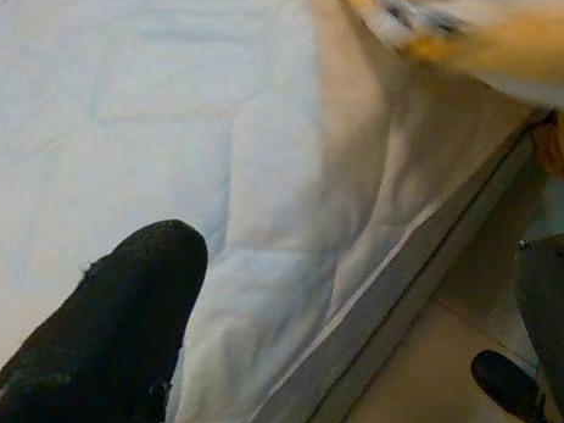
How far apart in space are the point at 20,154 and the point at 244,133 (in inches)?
5.85

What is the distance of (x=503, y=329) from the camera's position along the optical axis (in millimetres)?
825

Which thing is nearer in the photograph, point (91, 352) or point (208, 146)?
point (91, 352)

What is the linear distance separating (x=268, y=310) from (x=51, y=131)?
19.0 centimetres

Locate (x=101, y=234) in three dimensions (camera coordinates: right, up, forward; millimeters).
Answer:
(-107, -14, 306)

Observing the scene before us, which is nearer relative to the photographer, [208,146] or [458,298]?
[208,146]

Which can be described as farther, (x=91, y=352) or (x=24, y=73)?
(x=24, y=73)

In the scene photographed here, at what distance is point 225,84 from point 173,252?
274 mm

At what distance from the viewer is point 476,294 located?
853mm

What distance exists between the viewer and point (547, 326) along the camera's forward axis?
0.277ft

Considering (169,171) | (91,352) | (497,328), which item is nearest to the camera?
(91,352)

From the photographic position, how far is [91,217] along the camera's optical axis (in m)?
0.31

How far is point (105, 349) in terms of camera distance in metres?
0.07

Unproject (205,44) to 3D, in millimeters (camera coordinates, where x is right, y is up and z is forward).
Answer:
(-55, 121, 365)

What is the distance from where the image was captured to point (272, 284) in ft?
1.05

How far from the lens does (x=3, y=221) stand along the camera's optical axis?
31.6 cm

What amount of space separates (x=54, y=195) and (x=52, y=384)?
287 mm

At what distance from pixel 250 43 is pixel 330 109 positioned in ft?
0.26

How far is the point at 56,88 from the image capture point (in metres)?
0.36

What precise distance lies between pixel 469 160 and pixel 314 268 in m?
0.18

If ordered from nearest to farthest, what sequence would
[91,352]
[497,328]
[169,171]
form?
[91,352] < [169,171] < [497,328]

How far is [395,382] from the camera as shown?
818mm

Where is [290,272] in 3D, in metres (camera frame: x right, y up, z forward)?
(0.006, -0.040, 0.325)
